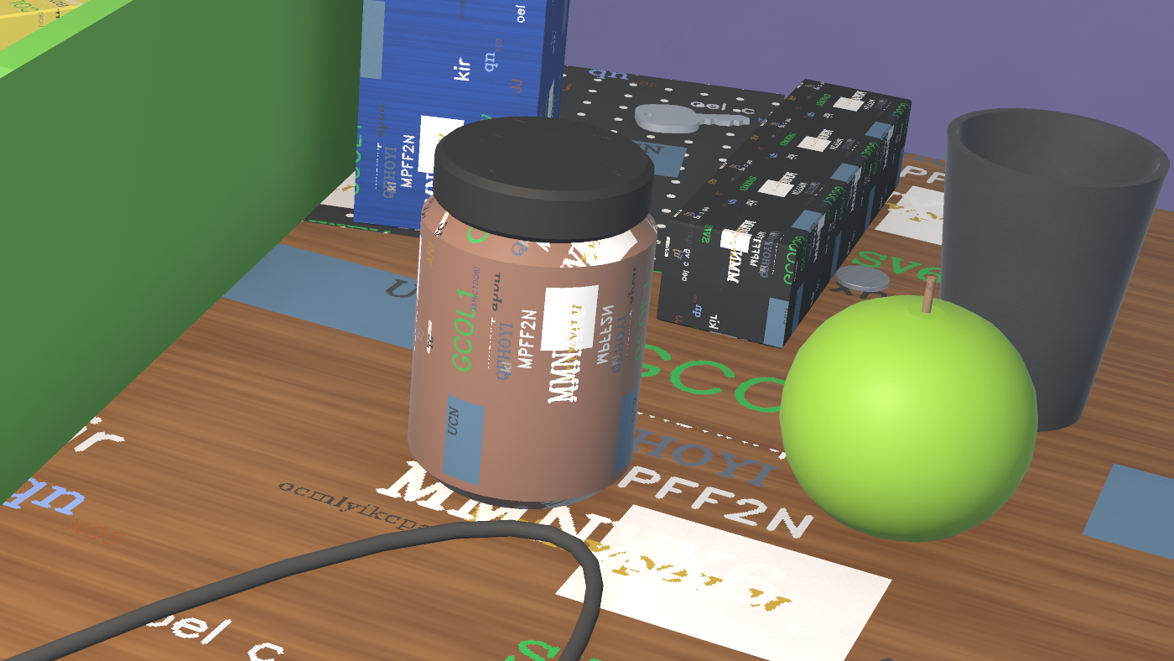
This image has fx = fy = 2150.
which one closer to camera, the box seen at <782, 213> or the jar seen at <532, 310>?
jar
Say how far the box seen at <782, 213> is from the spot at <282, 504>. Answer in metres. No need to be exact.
0.22
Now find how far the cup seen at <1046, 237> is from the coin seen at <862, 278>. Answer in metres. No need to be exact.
0.14
